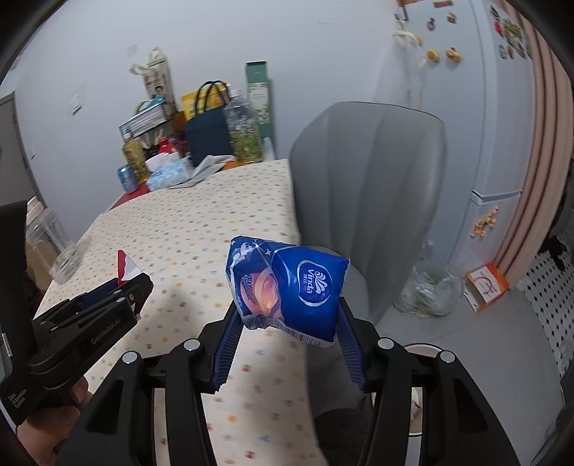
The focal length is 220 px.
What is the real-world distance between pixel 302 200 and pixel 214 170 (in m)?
0.291

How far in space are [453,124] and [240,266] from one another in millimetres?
987

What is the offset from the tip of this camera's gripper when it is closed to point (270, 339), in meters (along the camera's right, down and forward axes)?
(-0.018, 0.059, 0.080)

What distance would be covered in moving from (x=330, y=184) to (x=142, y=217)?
1.756 ft

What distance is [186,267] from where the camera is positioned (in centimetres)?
31.1

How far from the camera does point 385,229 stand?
476mm

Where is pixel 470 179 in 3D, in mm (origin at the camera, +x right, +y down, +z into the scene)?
(728, -263, 617)

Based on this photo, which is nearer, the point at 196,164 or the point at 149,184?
the point at 149,184

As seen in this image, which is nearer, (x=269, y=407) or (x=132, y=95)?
(x=269, y=407)

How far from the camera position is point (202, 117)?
1.946ft

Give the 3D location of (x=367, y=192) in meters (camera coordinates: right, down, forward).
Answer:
(0.208, -0.137, 0.528)

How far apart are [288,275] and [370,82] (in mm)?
1121

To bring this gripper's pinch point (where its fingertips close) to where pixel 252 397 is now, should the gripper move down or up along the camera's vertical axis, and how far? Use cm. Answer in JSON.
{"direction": "down", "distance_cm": 10.0}

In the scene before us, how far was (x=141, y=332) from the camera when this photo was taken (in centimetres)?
22.6

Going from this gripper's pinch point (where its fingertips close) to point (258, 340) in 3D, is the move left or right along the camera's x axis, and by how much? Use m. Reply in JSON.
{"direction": "left", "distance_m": 0.030}

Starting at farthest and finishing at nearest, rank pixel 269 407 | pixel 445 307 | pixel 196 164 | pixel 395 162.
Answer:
pixel 445 307 → pixel 196 164 → pixel 395 162 → pixel 269 407

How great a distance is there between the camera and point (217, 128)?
0.605 m

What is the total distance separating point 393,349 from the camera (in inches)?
2.70

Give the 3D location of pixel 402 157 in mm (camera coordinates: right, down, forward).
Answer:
(247, -190, 397)

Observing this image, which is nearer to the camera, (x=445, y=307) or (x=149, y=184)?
(x=149, y=184)

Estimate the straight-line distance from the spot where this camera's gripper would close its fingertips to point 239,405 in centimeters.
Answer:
12.0

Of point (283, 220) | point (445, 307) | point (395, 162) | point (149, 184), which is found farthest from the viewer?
point (445, 307)

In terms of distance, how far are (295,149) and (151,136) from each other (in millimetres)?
671

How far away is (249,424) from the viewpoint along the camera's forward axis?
14.3cm

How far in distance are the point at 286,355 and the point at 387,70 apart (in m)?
1.170

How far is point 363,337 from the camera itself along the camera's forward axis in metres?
0.080

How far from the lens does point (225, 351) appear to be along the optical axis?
0.080 metres
